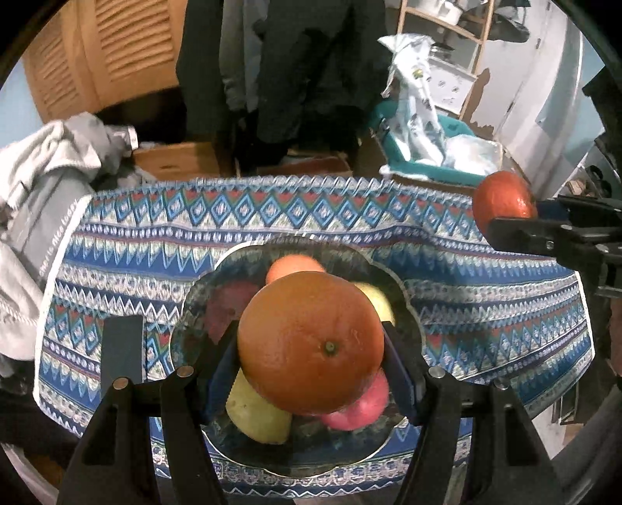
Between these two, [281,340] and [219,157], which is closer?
[281,340]

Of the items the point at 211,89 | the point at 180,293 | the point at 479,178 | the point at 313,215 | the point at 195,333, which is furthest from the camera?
the point at 479,178

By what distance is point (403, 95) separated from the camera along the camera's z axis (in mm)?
411

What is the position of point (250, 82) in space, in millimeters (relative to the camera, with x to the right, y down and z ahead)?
(-117, -358, 365)

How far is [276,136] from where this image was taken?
0.457 metres

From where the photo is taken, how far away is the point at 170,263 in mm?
273

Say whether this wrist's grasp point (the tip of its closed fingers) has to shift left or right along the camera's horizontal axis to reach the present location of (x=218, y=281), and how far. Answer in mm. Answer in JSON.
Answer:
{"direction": "left", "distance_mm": 96}

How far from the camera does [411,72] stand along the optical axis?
0.334 meters

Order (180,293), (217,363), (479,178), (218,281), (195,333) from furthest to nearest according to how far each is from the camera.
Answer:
(479,178) → (180,293) → (218,281) → (195,333) → (217,363)

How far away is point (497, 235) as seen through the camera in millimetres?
100

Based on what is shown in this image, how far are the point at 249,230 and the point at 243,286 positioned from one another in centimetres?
10.9

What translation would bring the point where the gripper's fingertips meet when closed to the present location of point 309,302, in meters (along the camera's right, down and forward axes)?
(0.000, -0.020, -0.043)

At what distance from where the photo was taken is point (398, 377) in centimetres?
7.9

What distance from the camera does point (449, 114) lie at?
0.579 meters

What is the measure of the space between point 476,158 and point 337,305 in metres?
0.650

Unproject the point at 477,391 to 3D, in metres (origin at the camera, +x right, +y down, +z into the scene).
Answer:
(0.060, 0.047, 0.060)

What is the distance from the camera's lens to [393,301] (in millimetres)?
226

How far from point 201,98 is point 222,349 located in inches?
21.42

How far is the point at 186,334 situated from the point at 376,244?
9.73 inches

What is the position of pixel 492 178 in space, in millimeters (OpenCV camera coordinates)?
(105, -48, 101)

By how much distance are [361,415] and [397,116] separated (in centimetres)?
59.6

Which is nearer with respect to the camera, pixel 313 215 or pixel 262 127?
pixel 313 215

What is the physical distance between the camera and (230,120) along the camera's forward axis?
459 millimetres

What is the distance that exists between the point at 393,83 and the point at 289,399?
59.0 cm

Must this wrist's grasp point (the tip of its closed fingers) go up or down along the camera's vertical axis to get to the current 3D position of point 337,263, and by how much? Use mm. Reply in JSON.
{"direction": "up", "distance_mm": 33}

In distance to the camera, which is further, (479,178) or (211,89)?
(479,178)

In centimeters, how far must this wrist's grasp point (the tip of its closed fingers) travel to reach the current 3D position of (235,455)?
14.6
